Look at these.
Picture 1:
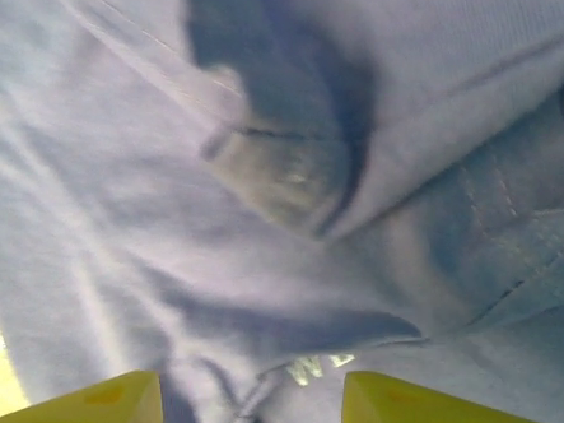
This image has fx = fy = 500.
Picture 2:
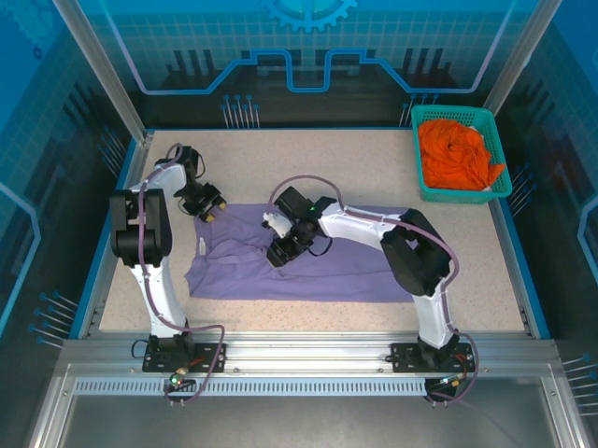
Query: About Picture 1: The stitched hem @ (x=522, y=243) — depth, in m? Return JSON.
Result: {"answer_m": 0.104}
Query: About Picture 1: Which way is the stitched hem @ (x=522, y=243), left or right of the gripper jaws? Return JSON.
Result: {"answer": "right"}
